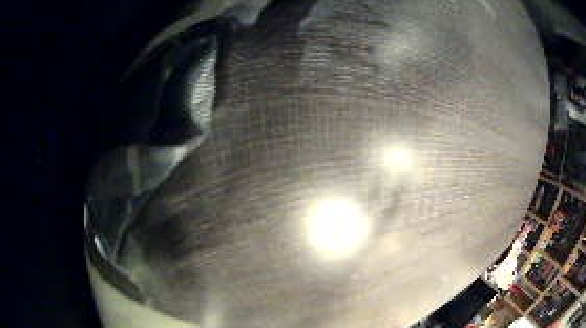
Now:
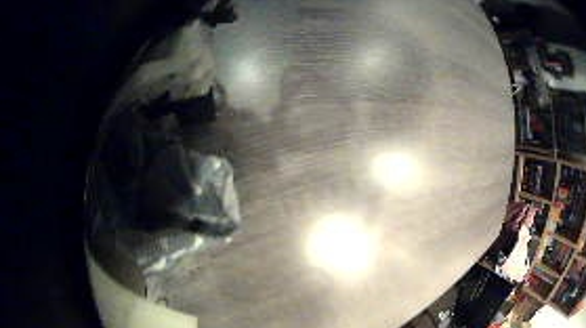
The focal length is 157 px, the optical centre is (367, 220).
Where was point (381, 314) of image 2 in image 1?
[428, 304]
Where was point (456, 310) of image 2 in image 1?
hidden
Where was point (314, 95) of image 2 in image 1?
[476, 103]
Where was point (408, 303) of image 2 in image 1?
[447, 296]
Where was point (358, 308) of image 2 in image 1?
[420, 298]
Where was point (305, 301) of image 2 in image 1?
[392, 294]
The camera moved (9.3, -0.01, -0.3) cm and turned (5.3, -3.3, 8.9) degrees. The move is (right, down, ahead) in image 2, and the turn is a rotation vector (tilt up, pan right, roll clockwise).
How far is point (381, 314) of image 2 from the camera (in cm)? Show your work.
In image 1: (428, 304)
Lens distortion: too large to triangulate
Depth by eye ≈ 17.4 cm
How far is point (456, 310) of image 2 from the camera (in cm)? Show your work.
In image 1: hidden, so can't triangulate
Depth by eye ≈ 212.9 cm
